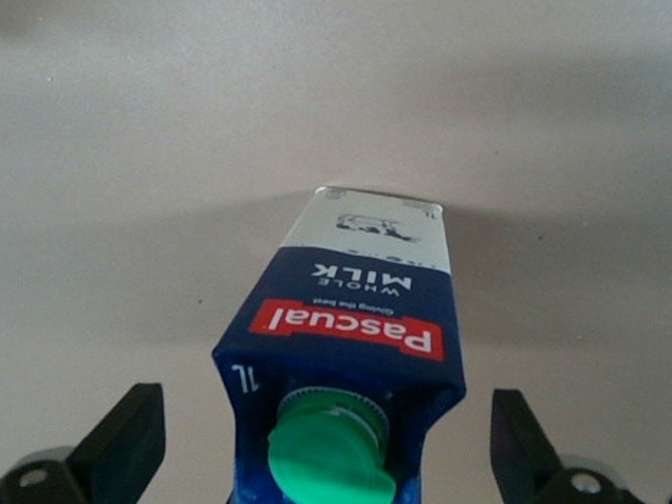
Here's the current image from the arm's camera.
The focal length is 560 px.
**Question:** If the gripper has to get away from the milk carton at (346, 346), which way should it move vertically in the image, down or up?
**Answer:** down

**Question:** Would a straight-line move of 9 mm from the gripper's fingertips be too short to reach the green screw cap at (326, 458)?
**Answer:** yes

